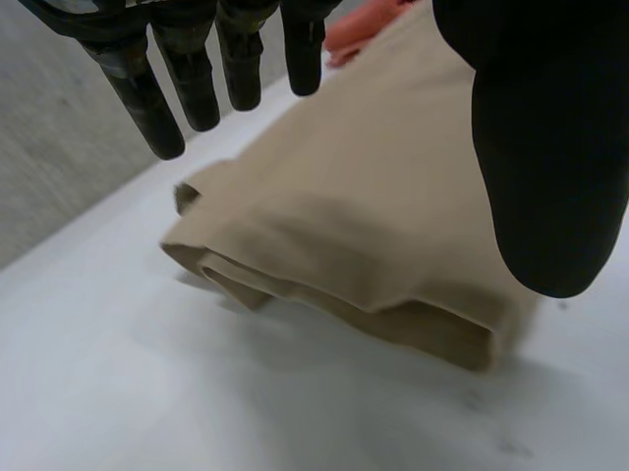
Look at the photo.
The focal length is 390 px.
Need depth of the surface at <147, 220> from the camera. 0.429m
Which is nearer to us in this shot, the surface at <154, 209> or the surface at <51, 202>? the surface at <154, 209>
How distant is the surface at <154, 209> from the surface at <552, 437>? 0.423m
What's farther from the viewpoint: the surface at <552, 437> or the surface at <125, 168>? the surface at <125, 168>
